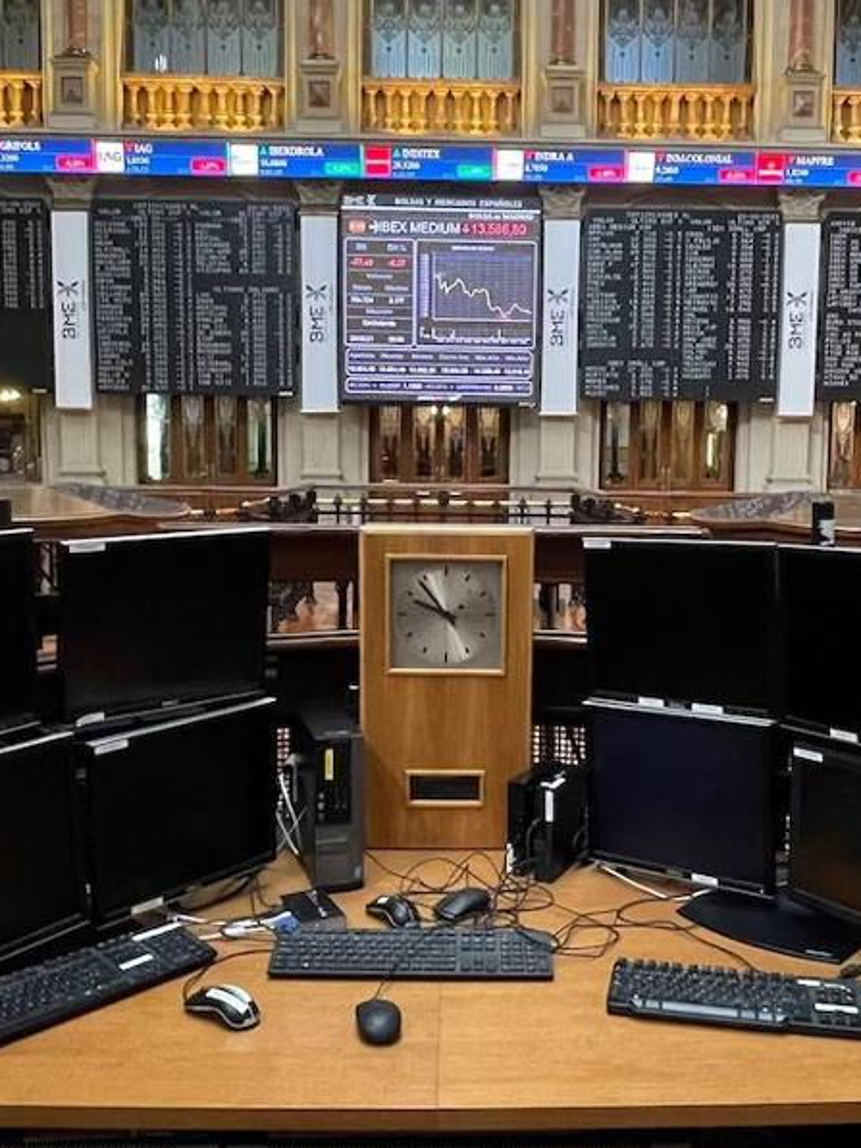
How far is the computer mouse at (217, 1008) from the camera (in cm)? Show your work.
Endpoints: (188, 992), (259, 1023)
True size ≈ 13.3 cm
Apparent size = √((259 − 188)² + (1023 − 992)²) = 77 px
Focal length ≈ 980 px
Depth = focal length × true size / apparent size = 980 × 13.3 / 77 = 169.3 cm
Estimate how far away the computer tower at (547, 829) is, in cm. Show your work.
Endpoints: (548, 761), (546, 882)
True size ≈ 27.9 cm
Apparent size = √((548 − 546)² + (882 − 761)²) = 121 px
Depth = focal length × true size / apparent size = 980 × 27.9 / 121 = 226.0 cm
